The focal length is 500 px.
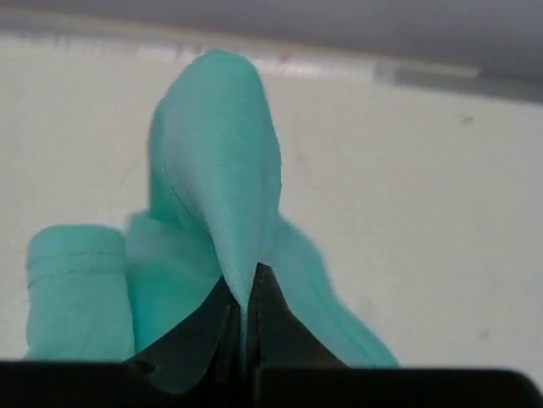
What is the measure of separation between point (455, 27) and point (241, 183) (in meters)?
0.287

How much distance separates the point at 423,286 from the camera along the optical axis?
324 mm

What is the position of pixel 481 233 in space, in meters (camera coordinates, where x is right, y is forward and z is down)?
(0.147, 0.345, 0.021)

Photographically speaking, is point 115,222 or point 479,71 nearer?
point 115,222

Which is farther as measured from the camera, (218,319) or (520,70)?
(520,70)

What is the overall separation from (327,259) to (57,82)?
21.6 cm

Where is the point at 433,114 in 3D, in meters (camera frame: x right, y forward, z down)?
(0.122, 0.376, -0.067)

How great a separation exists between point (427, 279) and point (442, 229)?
0.038m

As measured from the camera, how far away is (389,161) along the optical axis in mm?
354

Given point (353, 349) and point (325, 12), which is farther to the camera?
point (325, 12)

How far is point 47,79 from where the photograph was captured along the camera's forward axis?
1.102 feet

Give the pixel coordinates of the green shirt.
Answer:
[214,153]

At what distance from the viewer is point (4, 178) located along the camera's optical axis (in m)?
0.306

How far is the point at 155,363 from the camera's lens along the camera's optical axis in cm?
7.6

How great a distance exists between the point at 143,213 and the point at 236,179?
178mm

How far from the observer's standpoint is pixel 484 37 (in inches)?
14.54

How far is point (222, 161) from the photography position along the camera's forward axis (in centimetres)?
14.5

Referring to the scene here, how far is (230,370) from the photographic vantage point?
0.251 ft
